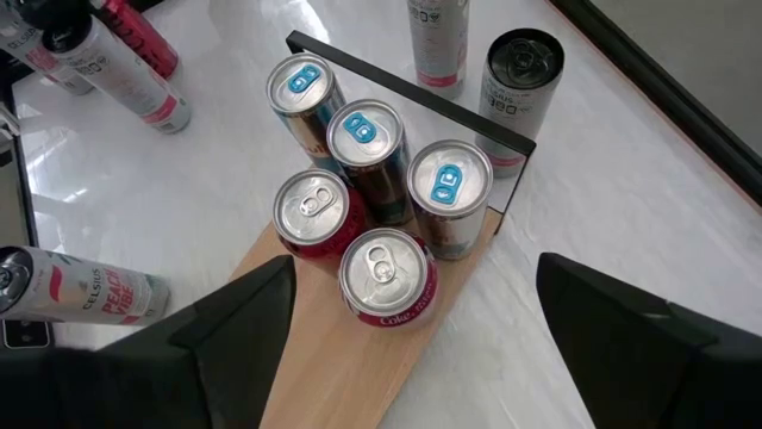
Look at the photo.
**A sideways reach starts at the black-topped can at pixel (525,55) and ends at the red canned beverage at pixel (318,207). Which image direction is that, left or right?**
Left

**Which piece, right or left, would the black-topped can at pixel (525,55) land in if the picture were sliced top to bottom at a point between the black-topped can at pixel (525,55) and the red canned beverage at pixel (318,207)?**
Right

